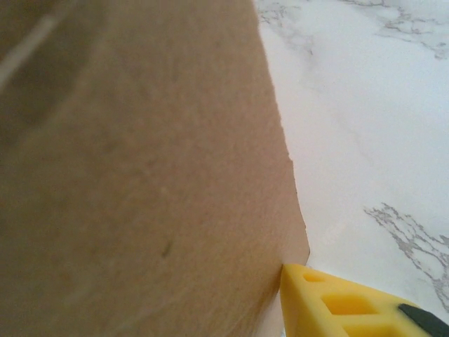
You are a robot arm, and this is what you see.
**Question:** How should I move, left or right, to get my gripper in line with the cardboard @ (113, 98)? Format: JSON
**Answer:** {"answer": "left"}

